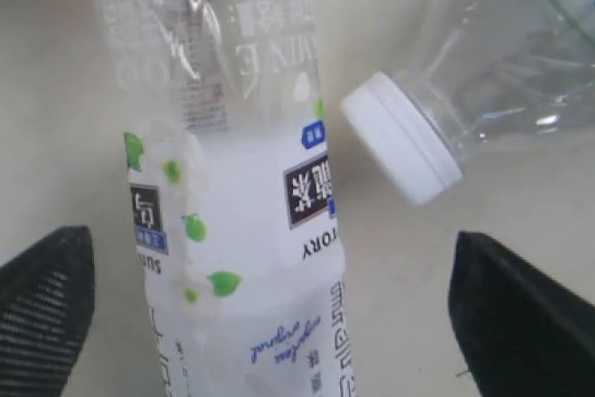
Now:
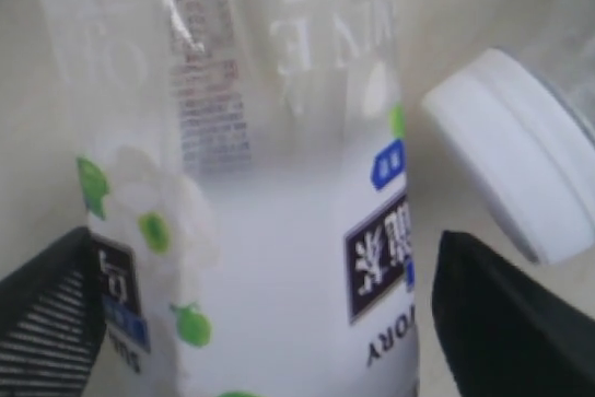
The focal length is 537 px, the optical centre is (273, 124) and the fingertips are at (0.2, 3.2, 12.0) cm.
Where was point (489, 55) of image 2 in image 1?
[375, 75]
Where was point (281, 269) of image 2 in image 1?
[246, 191]
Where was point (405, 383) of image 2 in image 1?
[330, 277]
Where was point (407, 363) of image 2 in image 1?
[331, 264]
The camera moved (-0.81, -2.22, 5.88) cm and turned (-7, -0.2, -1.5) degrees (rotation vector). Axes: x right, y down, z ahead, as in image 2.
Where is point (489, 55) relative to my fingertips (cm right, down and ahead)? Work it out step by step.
In image 1: (375, 75)
Lens distortion: small
Corrected for the turn = (375, 75) rotated by (7, 0.2, 1.5) degrees = (381, 11)
Shift in x = 381 - 489 = -108 px
Pixels from centre = 381 - 273 = 108 px
Depth = (focal length * move right - pixels from centre * move ahead) / shift = (537 * (-0.81) - 108 * 5.88) / (-108) = (-434.97 - 635.04) / (-108) = -1070.01 / (-108) = 9.9 cm
Right of the camera = (x - centre x) * depth / focal length = (489 - 273) * 9.9 / 537 = 4.0 cm
Down from the camera = (y - centre y) * depth / focal length = (55 - 124) * 9.9 / 537 = -1.3 cm
From the fingertips = (right, down, depth) - fingertips = (4.0, -1.3, 9.9) - (0.2, 3.2, 12.0) = (3.8, -4.5, -2.1) cm
Would closing now pinch that exact spot? no
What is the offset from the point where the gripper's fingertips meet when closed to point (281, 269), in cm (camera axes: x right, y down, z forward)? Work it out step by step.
In image 1: (246, 191)
Lens distortion: small
Corrected for the turn = (246, 191) rotated by (7, 0.2, 1.5) degrees = (247, 124)
Shift in y = 124 - 269 = -145 px
Pixels from centre = 124 - 124 = 0 px
Depth = (focal length * move down - pixels from centre * move ahead) / shift = (537 * (-2.22) - 0 * 5.88) / (-145) = (-1192.14 - 0) / (-145) = -1192.14 / (-145) = 8.2 cm
Right of the camera = (x - centre x) * depth / focal length = (281 - 273) * 8.2 / 537 = 0.1 cm
Down from the camera = (y - centre y) * depth / focal length = (269 - 124) * 8.2 / 537 = 2.2 cm
From the fingertips = (right, down, depth) - fingertips = (0.1, 2.2, 8.2) - (0.2, 3.2, 12.0) = (-0.1, -1.0, -3.8) cm
Would closing now pinch that exact spot? no
